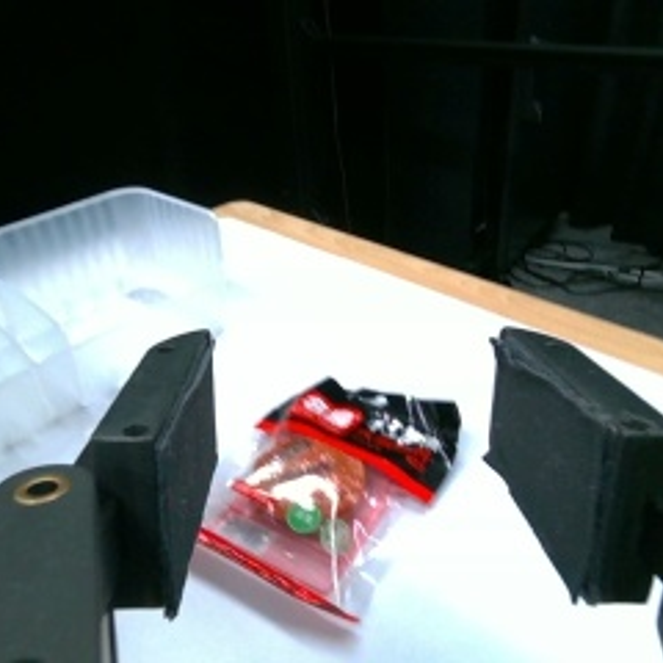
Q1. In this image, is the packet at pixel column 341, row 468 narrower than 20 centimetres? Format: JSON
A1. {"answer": true}

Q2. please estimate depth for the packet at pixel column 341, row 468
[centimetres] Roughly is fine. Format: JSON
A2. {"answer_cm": 32}

